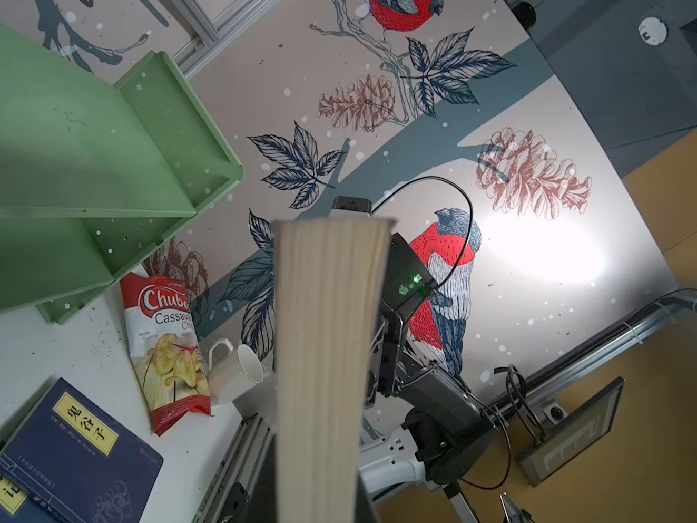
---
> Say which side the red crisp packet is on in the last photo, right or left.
left
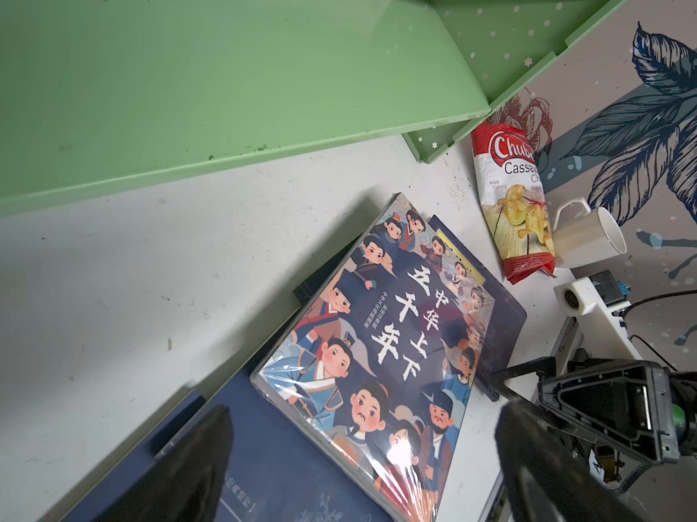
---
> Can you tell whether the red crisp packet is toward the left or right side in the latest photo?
right
